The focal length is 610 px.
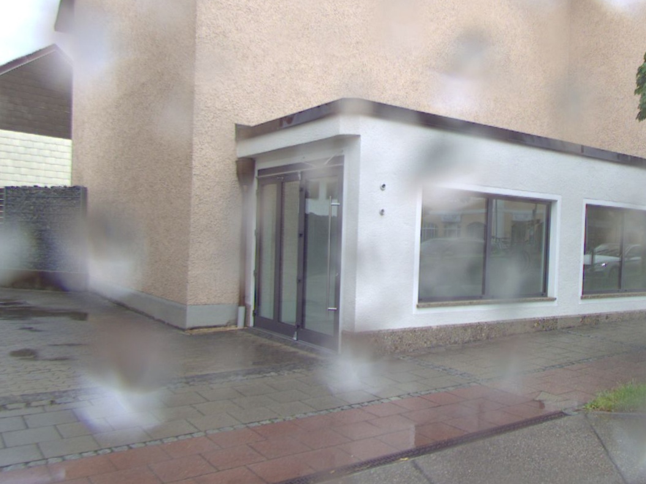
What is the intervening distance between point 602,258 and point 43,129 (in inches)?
1210

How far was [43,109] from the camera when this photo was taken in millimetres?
34578

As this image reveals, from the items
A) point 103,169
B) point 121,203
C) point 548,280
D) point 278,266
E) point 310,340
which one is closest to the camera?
point 310,340

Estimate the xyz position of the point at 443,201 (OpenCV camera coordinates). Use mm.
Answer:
(2443, -785, 12188)

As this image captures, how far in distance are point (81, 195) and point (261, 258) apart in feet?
24.4

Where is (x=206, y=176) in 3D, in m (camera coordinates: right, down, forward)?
(-1.83, -0.99, 9.87)

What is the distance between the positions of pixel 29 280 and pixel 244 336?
9351 mm

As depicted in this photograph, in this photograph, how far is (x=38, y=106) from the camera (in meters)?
34.4

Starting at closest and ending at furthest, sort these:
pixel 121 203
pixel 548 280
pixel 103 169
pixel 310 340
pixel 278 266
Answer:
pixel 310 340, pixel 548 280, pixel 278 266, pixel 121 203, pixel 103 169

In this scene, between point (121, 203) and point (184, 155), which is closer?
point (184, 155)

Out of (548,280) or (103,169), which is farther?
(103,169)

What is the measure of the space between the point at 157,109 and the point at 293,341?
520 cm

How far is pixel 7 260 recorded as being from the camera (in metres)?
16.6

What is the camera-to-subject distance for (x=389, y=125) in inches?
302

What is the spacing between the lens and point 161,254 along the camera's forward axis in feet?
35.6

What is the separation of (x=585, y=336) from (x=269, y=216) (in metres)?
5.37

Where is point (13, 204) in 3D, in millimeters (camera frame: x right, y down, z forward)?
(-7910, -928, 16579)

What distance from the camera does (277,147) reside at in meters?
9.10

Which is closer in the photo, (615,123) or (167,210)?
(167,210)

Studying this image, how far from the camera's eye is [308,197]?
10.6m

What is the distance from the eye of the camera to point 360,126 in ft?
24.3

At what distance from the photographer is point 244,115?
10.2 m

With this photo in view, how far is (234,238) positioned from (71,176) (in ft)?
29.7
